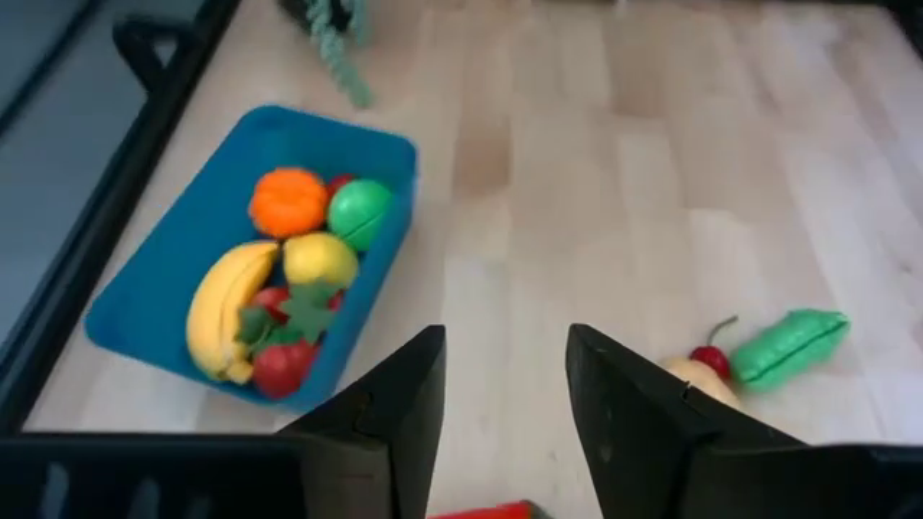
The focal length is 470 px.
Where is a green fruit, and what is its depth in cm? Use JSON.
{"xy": [361, 212], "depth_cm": 30.6}
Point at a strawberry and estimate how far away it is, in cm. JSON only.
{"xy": [283, 359], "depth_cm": 25.4}
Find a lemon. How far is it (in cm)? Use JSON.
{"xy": [319, 260], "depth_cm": 28.8}
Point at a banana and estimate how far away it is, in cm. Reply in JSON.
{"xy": [224, 306], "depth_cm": 28.0}
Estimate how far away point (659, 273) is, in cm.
33.9
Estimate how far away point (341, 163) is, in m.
0.337
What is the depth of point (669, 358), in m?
0.305
